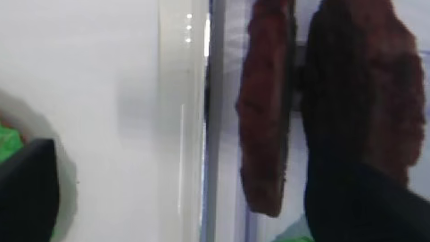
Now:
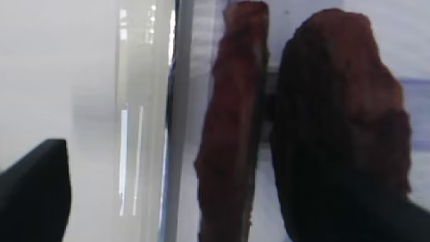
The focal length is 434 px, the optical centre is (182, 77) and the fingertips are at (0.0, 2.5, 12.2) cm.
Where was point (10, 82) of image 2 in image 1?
[65, 59]
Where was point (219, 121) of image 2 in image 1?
[256, 67]
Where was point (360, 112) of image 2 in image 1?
[378, 56]
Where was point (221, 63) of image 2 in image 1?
[255, 22]
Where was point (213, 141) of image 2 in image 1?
[251, 84]
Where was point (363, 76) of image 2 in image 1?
[380, 28]
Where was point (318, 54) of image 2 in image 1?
[341, 16]
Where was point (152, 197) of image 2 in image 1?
[193, 178]
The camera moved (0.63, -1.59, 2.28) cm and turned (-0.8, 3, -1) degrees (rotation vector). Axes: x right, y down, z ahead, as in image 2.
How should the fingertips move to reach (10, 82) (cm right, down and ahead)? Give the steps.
Match in image 1: (65, 59)
Lens distortion: small
With the camera's turn undone = (65, 59) rotated by (0.8, -3, 1) degrees = (41, 50)
Shift in y = 50 - 82 = -32 px
Pixels from centre = 50 - 77 = -27 px
Depth = (focal length * move down - pixels from centre * move ahead) / shift = (434 * (-1.59) - (-27) * 2.28) / (-32) = (-690.06 - (-61.56)) / (-32) = -628.5 / (-32) = 19.6 cm
Right of the camera = (x - centre x) * depth / focal length = (10 - 182) * 19.6 / 434 = -7.8 cm
Down from the camera = (y - centre y) * depth / focal length = (82 - 77) * 19.6 / 434 = 0.2 cm
From the fingertips = (right, down, depth) - fingertips = (-7.8, 0.2, 19.6) - (0.0, 2.5, 12.2) = (-7.8, -2.3, 7.4) cm
If I closed now, would that point be between the fingertips? no
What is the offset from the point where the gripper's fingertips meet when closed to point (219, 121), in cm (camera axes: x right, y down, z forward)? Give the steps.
Match in image 1: (256, 67)
Lens distortion: small
With the camera's turn undone = (256, 67) rotated by (0.8, -3, 1) degrees = (233, 62)
Shift in y = 62 - 121 = -59 px
Pixels from centre = 62 - 77 = -15 px
Depth = (focal length * move down - pixels from centre * move ahead) / shift = (434 * (-1.59) - (-15) * 2.28) / (-59) = (-690.06 - (-34.2)) / (-59) = -655.86 / (-59) = 11.1 cm
Right of the camera = (x - centre x) * depth / focal length = (219 - 182) * 11.1 / 434 = 0.9 cm
Down from the camera = (y - centre y) * depth / focal length = (121 - 77) * 11.1 / 434 = 1.1 cm
From the fingertips = (right, down, depth) - fingertips = (0.9, 1.1, 11.1) - (0.0, 2.5, 12.2) = (0.9, -1.4, -1.1) cm
If I closed now, would that point be between the fingertips? maybe
